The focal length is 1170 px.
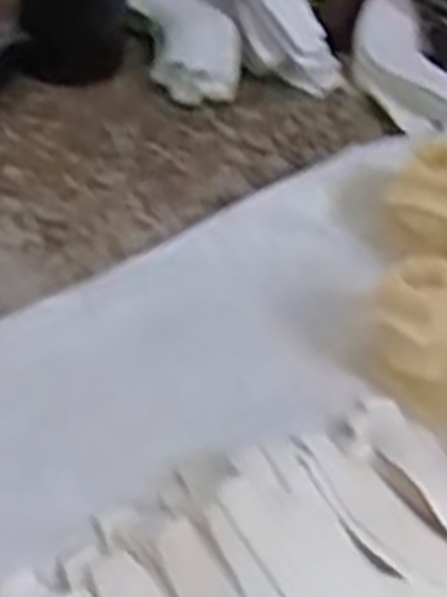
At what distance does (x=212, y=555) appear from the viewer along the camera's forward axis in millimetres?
420

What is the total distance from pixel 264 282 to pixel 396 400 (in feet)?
0.27

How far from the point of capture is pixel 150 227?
58.4 cm

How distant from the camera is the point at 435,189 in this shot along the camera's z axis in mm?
576

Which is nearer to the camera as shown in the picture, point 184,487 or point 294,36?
point 184,487

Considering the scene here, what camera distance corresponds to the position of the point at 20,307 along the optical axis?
52.8 centimetres

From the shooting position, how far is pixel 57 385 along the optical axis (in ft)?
1.64

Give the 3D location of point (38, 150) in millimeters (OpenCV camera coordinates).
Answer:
(-100, -80, 621)

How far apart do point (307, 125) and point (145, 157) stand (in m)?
0.10

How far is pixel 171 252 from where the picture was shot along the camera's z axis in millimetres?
563

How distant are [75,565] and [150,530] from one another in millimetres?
33

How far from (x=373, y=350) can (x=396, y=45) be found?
0.902 ft

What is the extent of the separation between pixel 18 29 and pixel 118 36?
59 millimetres

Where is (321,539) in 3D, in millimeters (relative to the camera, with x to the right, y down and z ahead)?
(34, 84, 422)

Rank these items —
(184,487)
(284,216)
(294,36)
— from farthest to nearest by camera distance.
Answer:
(294,36), (284,216), (184,487)

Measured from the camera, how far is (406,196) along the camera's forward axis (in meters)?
0.58

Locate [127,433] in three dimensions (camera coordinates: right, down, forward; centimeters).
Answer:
(-4.0, 5.6, 49.1)

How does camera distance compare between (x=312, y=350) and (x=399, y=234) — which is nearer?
(x=312, y=350)

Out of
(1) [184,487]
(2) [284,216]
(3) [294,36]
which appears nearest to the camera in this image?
(1) [184,487]

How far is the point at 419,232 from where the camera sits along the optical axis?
1.964ft

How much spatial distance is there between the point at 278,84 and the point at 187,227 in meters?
0.16

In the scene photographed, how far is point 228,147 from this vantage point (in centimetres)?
63.9

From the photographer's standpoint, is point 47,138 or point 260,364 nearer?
point 260,364
